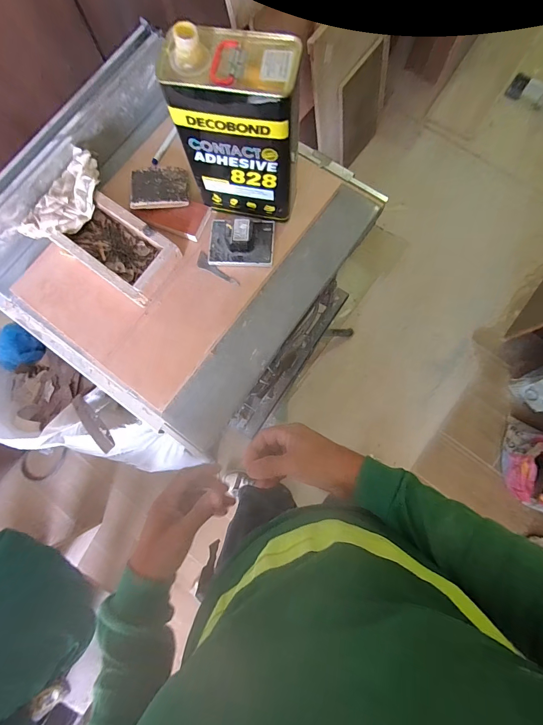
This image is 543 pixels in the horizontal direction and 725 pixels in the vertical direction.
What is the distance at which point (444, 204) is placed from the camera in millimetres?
1615

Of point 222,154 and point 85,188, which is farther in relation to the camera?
point 85,188

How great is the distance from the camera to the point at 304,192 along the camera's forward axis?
2.108 feet

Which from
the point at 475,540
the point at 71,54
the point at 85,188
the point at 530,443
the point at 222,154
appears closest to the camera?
the point at 475,540

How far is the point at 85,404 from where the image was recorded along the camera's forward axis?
0.738 metres

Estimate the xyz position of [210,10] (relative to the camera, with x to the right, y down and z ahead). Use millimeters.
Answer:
(-223, -1291, 1247)

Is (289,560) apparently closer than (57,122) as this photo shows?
Yes

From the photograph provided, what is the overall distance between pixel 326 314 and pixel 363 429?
2.303ft

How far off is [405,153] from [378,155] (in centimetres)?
13.3

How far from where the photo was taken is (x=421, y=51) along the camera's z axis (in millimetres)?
1785

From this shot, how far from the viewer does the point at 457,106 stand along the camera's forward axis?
182.3 cm

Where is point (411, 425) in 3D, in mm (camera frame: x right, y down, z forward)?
(580, 262, 1414)

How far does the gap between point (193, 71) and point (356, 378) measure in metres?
1.233

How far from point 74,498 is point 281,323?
1343 millimetres

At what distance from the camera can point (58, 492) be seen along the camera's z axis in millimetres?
1425

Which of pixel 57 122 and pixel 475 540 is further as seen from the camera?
pixel 57 122

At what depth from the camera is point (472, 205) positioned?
1.574 metres

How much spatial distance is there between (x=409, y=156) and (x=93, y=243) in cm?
167.2

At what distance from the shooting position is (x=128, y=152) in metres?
0.718

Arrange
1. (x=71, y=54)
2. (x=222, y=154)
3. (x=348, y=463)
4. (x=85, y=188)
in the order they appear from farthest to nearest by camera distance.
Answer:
(x=71, y=54) → (x=85, y=188) → (x=222, y=154) → (x=348, y=463)

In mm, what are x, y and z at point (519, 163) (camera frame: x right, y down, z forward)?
(1245, -999, 1704)

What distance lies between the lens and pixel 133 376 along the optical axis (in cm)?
59.2

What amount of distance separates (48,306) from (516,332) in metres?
1.696
